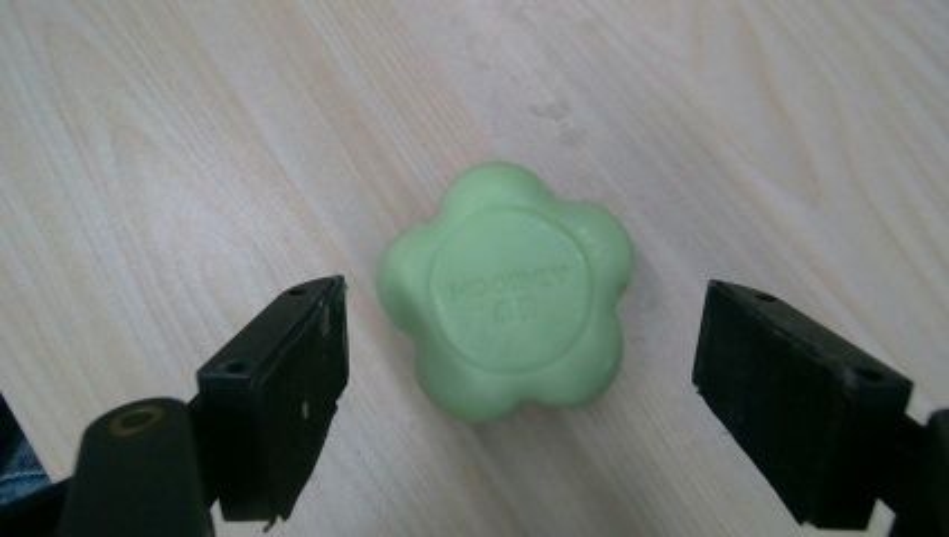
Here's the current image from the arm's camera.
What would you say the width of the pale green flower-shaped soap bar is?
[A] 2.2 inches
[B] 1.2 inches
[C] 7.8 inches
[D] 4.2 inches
[A] 2.2 inches
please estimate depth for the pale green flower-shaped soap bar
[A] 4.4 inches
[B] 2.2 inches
[A] 4.4 inches
